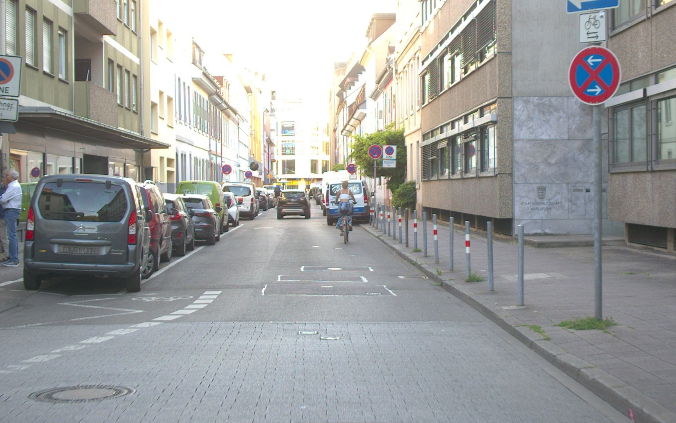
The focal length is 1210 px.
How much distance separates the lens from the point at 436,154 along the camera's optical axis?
51.1 meters

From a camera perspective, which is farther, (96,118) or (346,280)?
(96,118)

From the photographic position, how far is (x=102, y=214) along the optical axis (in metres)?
18.2

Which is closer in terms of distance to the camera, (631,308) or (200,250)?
(631,308)

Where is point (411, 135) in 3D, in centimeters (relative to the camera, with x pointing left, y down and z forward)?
(-379, -359, 6085)

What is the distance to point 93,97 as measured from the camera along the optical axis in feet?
113

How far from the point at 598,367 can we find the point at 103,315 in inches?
282

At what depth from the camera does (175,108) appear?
54893 mm

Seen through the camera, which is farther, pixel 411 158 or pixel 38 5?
pixel 411 158

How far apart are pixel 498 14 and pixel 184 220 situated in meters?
10.2

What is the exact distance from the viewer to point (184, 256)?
1100 inches

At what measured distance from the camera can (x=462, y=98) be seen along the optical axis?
133 ft

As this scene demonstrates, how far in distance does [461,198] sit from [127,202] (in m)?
24.2

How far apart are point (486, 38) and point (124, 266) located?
18.5 m

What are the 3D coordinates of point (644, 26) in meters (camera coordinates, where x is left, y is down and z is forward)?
(-6.48, -3.75, 25.33)

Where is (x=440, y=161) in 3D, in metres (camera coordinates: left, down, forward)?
(-4.17, -1.82, 47.91)

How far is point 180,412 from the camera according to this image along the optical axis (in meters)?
8.20

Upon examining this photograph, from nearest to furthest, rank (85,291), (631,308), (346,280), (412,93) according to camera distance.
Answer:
1. (631,308)
2. (85,291)
3. (346,280)
4. (412,93)

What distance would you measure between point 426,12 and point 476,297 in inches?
1550

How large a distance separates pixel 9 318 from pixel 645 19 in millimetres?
15660

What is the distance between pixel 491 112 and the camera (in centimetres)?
3398

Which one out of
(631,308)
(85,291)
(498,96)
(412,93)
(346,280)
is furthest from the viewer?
(412,93)

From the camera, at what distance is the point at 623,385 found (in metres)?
8.98
